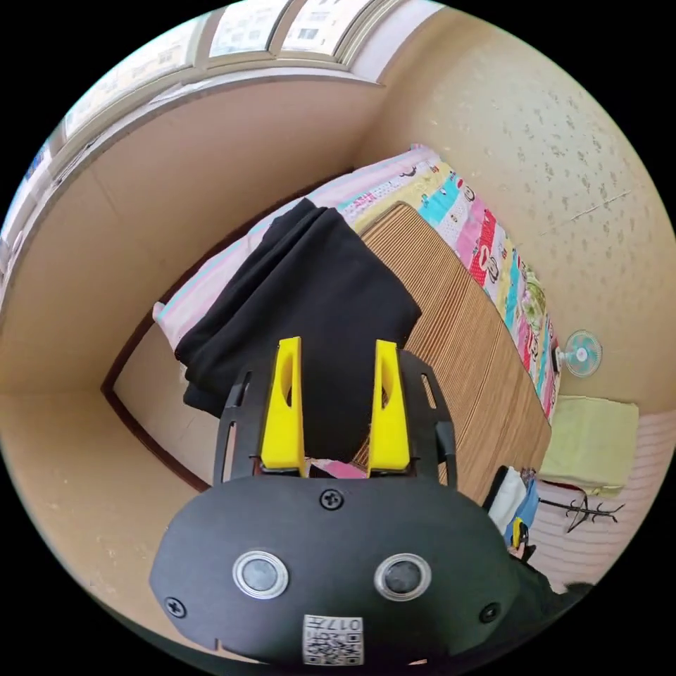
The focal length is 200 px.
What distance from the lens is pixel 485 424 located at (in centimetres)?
61.6

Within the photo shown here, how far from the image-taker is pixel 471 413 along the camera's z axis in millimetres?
587

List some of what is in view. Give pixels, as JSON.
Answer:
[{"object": "black garment", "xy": [310, 296]}]

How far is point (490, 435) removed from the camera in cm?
62.0
